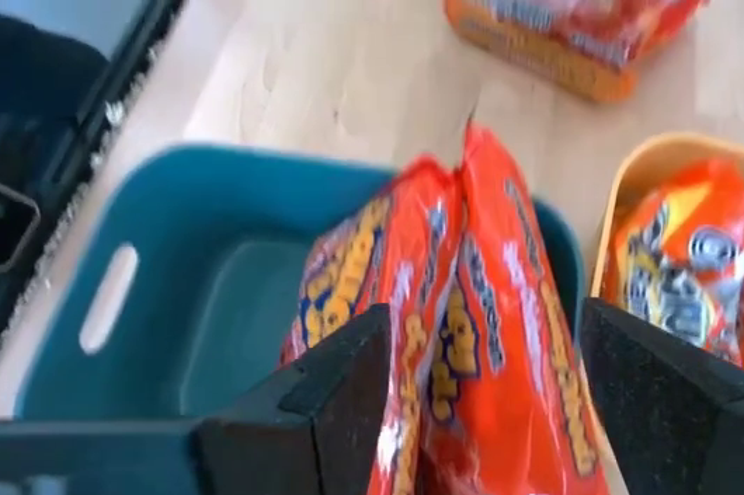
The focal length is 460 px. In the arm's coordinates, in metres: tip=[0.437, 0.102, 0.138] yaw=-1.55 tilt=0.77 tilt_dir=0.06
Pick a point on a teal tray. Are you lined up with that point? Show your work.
Teal tray: pixel (171, 267)
Going straight down, the gripper lands at: (472, 367)
Error right in the picture ≈ -0.148 m
Error up in the picture ≈ 0.058 m
Picture right, in the arm's axes = (cos(yaw), sin(yaw)) = (cos(-1.55), sin(-1.55)) = (0.021, -1.000)
Picture up, in the arm's axes = (-sin(yaw), cos(yaw)) = (1.000, 0.021)
Move = error right × picture right + error up × picture up = -0.148 × (0.021, -1.000) + 0.058 × (1.000, 0.021) = (0.055, 0.149) m
Goal = tip + move = (0.437, 0.102) + (0.055, 0.149) = (0.492, 0.251) m
Distance to move = √(0.055² + 0.149²) = 0.159 m
Lined up (within 0.02 m)? 0.159 ≥ 0.02, so no
